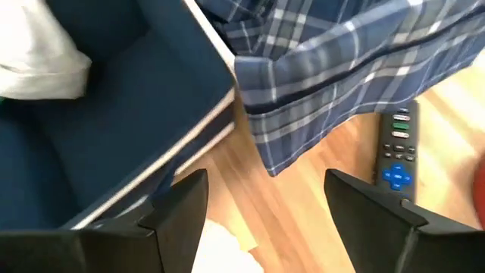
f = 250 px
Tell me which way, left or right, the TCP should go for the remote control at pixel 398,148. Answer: Right
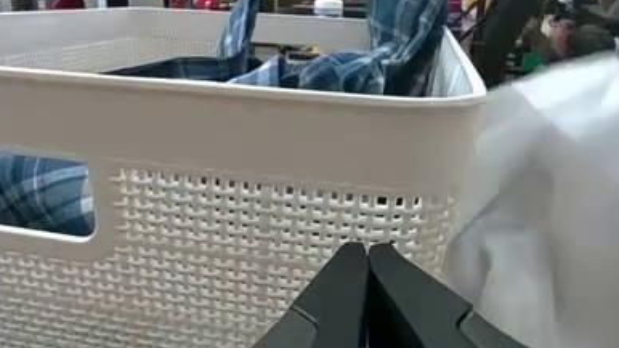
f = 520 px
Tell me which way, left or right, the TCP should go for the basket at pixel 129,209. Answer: Left
